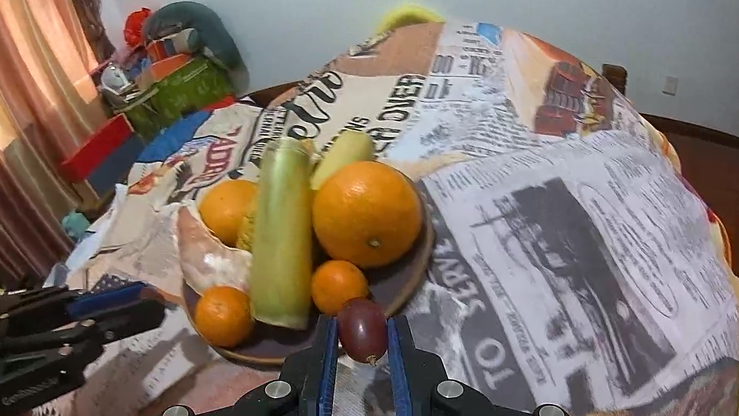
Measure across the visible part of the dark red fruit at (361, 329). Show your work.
Real size ≈ 2.4 cm
Endpoints: (359, 298), (365, 362)
Size in the image = √((365 - 359)² + (362 - 298)²) = 64 px
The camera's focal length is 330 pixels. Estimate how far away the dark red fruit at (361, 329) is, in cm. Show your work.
Depth = focal length · real size / size in the image = 330 · 2.4 / 64 = 12.4 cm
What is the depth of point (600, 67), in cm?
101.4
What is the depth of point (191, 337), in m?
0.215
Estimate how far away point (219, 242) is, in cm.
22.3
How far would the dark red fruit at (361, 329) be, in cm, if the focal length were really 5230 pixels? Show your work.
Depth = focal length · real size / size in the image = 5230 · 2.4 / 64 = 196.1 cm
